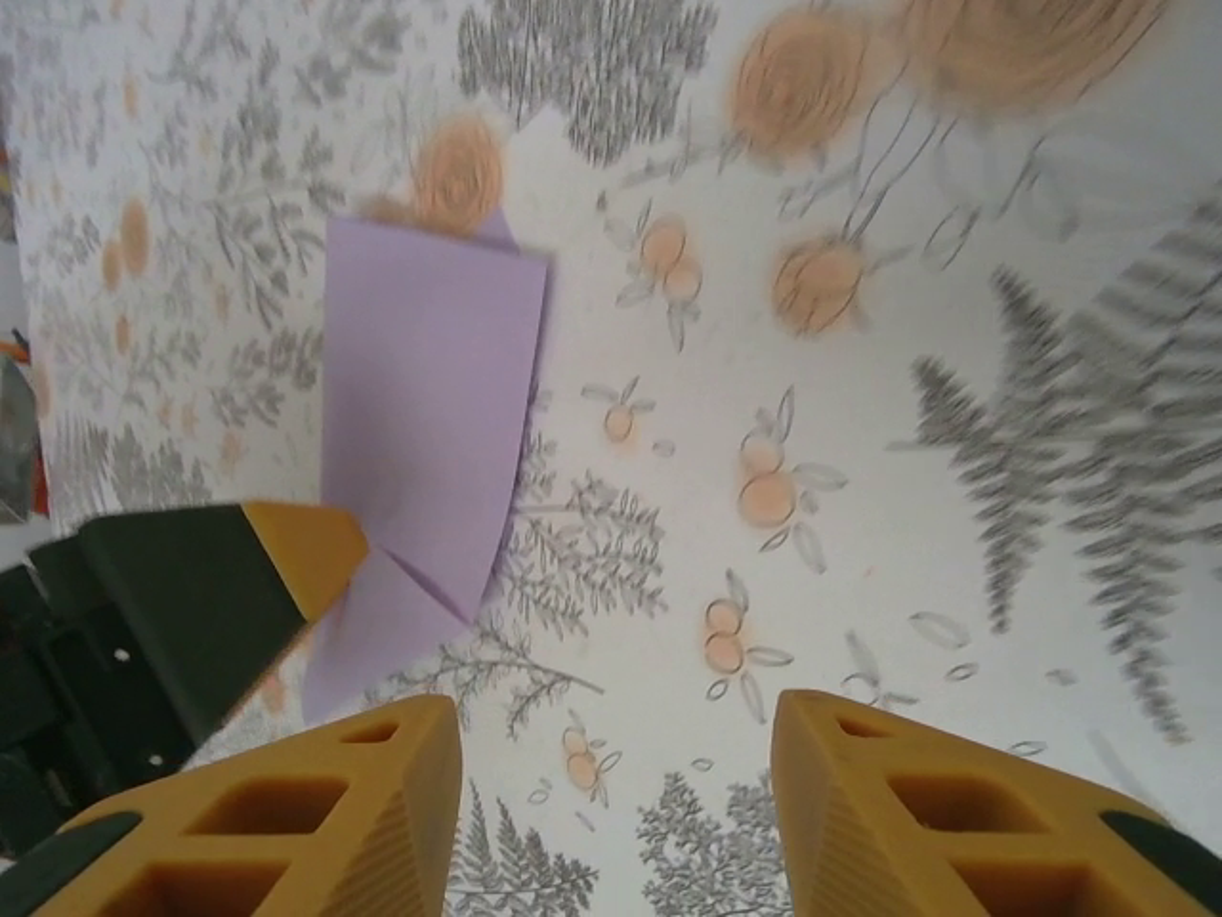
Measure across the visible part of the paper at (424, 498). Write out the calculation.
True size ≈ 13.4 cm
Endpoints: (416, 658), (438, 238)
Size in pixels = sqrt((438 - 416)^2 + (658 - 238)^2) = 421 px
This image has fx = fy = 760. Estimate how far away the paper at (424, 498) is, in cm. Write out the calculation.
Depth = focal length * true size / size in pixels = 760 * 13.4 / 421 = 24.2 cm
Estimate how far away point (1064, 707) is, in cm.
12.4
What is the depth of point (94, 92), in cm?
40.1
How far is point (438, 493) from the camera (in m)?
0.23
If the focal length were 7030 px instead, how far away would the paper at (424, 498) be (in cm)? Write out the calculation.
Depth = focal length * true size / size in pixels = 7030 * 13.4 / 421 = 223.8 cm
